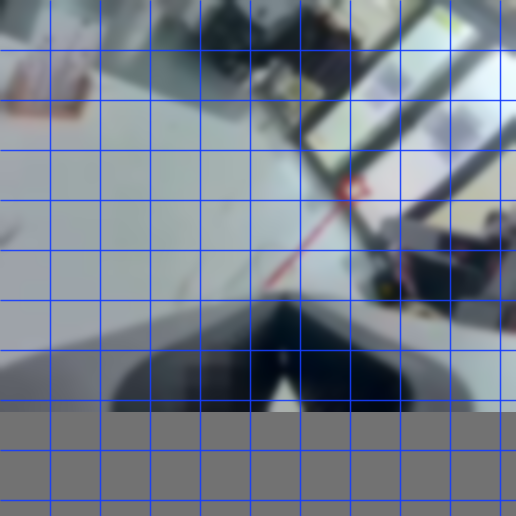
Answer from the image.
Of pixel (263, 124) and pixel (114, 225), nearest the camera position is pixel (114, 225).
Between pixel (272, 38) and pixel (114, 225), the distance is 3.4 m.
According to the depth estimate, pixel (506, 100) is 2.1 m from the camera.
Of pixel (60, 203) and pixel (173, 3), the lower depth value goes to pixel (60, 203).
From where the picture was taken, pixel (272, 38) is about 3.0 m away.
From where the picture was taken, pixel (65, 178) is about 0.3 m away.
